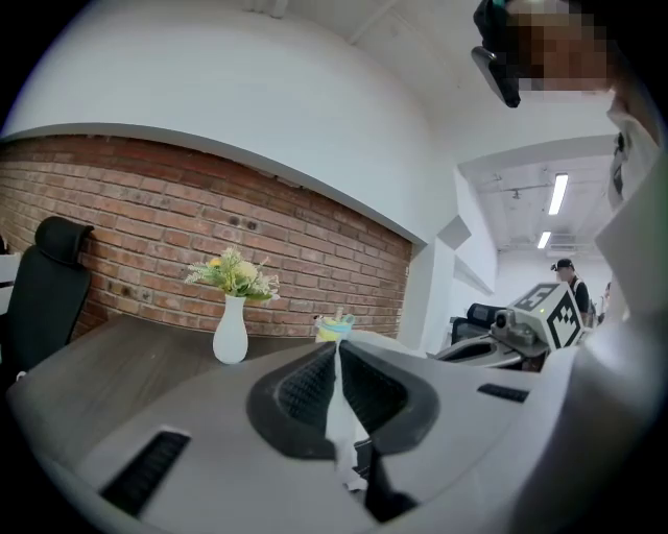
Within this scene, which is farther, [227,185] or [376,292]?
[376,292]

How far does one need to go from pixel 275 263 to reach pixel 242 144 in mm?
474

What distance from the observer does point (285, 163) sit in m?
0.509

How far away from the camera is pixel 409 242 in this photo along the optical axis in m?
1.154

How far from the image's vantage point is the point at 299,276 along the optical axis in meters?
0.697

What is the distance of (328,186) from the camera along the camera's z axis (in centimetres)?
61.6

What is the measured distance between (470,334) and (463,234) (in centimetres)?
78.3

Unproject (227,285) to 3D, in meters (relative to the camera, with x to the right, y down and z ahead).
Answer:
(-0.289, 0.048, 0.371)

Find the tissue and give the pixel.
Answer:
(339,412)

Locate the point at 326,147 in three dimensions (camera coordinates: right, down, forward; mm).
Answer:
(-40, -526, 591)

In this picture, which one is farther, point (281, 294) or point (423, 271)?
point (423, 271)

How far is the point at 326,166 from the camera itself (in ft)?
1.956

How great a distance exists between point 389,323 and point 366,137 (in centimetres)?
119.5

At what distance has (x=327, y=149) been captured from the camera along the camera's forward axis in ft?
1.947

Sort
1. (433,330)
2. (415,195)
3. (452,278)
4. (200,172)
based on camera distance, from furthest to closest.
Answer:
1. (452,278)
2. (433,330)
3. (415,195)
4. (200,172)

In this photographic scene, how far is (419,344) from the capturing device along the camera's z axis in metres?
0.956

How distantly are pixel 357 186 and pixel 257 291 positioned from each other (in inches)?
24.35

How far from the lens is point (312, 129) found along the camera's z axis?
21.68 inches
